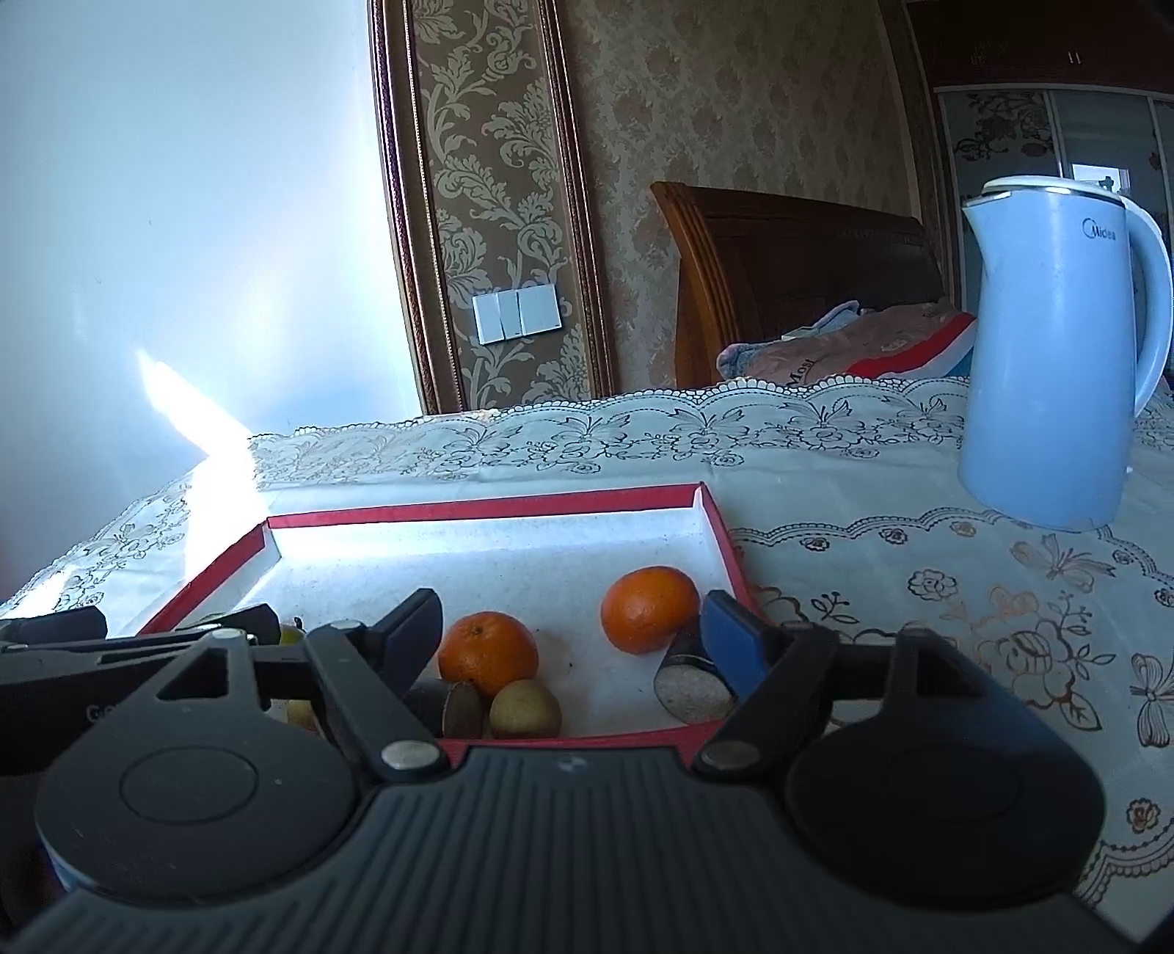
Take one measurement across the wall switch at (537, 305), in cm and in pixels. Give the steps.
Physical size ≈ 8.9 cm
Opposite edges: (534, 285), (542, 331)
Apparent size = √((542 - 534)² + (331 - 285)²) = 47 px
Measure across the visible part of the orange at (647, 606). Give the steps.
Physical size ≈ 4.4 cm
Opposite edges: (612, 643), (681, 572)
Apparent size = √((681 - 612)² + (643 - 572)²) = 99 px
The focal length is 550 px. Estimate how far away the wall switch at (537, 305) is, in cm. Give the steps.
Depth = focal length · physical size / apparent size = 550 · 8.9 / 47 = 104.1 cm
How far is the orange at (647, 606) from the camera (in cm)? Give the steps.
Depth = focal length · physical size / apparent size = 550 · 4.4 / 99 = 24.4 cm
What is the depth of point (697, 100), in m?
1.19
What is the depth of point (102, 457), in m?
0.68
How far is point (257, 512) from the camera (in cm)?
46.9
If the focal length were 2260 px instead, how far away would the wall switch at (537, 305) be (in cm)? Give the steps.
Depth = focal length · physical size / apparent size = 2260 · 8.9 / 47 = 428.0 cm
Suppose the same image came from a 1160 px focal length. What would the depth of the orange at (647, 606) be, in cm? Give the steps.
Depth = focal length · physical size / apparent size = 1160 · 4.4 / 99 = 51.6 cm
